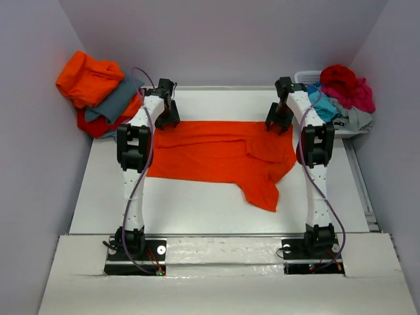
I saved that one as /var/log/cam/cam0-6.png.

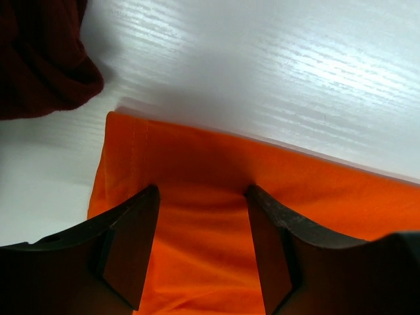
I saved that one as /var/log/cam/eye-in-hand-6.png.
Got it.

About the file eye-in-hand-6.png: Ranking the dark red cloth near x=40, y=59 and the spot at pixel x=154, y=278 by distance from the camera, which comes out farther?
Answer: The spot at pixel x=154, y=278
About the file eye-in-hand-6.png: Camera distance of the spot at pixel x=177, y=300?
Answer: About 188 mm
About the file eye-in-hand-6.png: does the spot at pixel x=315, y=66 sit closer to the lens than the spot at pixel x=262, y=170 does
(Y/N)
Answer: Y
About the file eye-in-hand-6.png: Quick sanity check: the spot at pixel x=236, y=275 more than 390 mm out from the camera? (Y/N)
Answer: N
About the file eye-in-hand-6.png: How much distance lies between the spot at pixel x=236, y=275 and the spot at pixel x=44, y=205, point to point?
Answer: About 130 mm
